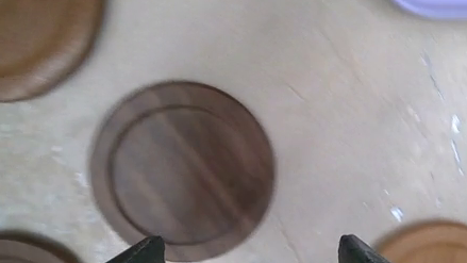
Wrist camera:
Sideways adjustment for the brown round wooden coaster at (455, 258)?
Right 10.7 cm
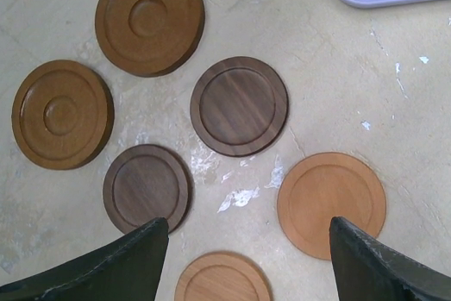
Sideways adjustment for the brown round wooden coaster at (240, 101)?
Left 1.4 cm
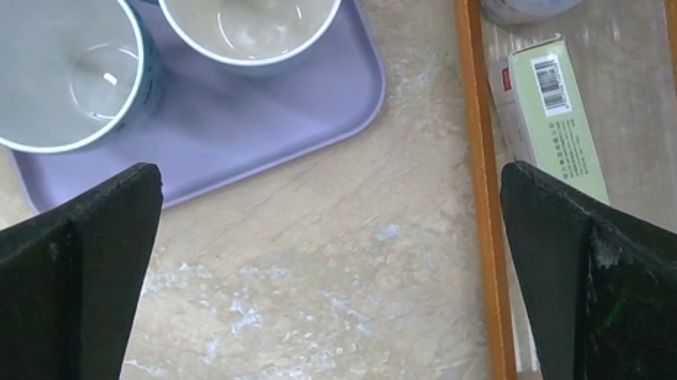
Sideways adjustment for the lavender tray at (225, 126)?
Left 6.4 cm
